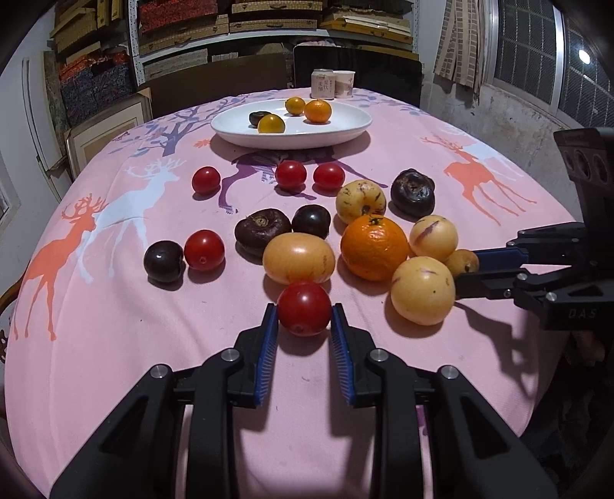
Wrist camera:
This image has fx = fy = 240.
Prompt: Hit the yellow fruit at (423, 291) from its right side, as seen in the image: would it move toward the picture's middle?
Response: yes

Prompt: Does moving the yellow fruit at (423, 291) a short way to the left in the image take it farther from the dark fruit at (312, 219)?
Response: no

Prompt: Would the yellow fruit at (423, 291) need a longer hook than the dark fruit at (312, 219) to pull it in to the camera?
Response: no

